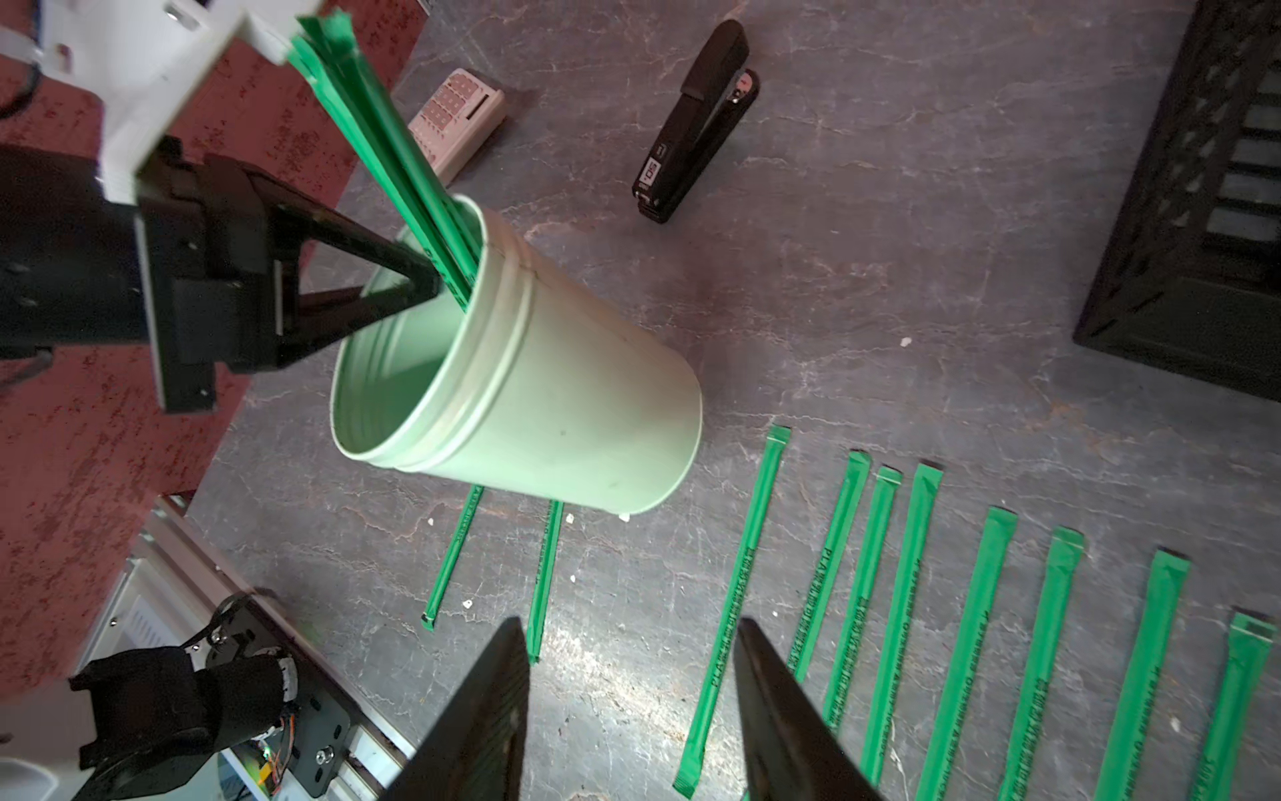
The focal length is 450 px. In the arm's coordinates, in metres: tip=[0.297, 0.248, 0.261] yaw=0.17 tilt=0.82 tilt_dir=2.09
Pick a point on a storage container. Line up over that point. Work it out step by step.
Storage container: at (555, 416)
Spot straight below the gripper: (751, 572)
Offset right in the picture ≈ -0.054 m
Offset up in the picture ≈ 0.065 m
Picture right, in the arm's axes = (cos(yaw), sin(yaw)) = (cos(0.17), sin(0.17)) = (0.986, 0.169)
Picture up, in the arm's axes = (-sin(yaw), cos(yaw)) = (-0.169, 0.986)
Move = offset right · picture right + offset up · picture up = -0.054 · (0.986, 0.169) + 0.065 · (-0.169, 0.986) = (-0.064, 0.055) m
Target = tip + move = (0.297, 0.248) + (-0.064, 0.055) = (0.233, 0.303) m
Length of the move = √((-0.064)² + 0.055²) = 0.084 m
Lined up before moving (within 0.02 m)? 0.084 ≥ 0.02, so no
